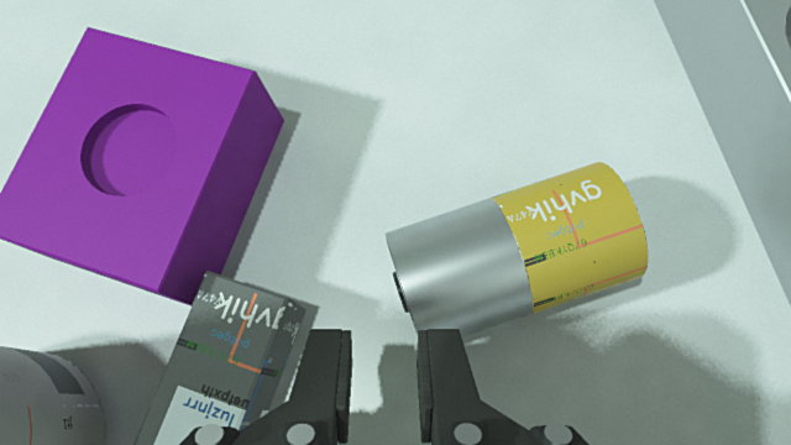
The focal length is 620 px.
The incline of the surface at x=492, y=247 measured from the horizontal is 0°.
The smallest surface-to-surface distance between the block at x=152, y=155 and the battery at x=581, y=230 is 0.048 m.
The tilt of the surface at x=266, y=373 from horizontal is 89°.
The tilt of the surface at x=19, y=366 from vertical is 0°.
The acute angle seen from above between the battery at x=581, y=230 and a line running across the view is 18°.
